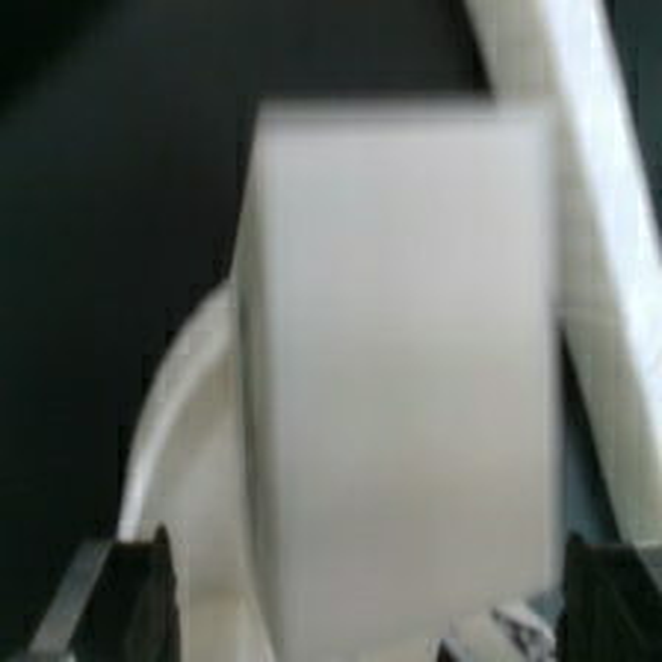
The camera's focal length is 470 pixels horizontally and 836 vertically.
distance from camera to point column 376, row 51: 15.4 centimetres
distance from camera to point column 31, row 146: 12.2 centimetres
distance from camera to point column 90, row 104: 12.6 centimetres
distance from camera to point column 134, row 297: 13.2 centimetres
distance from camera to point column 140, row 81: 13.0 centimetres
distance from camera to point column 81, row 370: 12.8 centimetres
